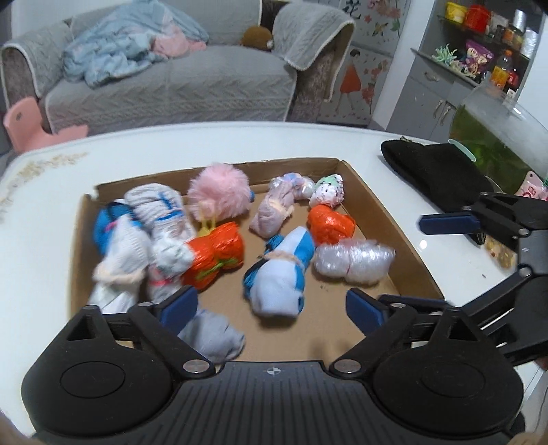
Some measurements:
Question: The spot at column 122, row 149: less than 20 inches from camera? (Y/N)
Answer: Y

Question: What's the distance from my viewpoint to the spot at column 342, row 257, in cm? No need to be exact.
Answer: 25 centimeters

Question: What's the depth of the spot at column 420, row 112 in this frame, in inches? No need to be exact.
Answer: 47 inches

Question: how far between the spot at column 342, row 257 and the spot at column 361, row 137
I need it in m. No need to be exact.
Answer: 0.36 meters

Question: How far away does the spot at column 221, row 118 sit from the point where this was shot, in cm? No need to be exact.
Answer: 105 centimeters

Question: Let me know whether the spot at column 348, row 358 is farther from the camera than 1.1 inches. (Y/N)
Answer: Y

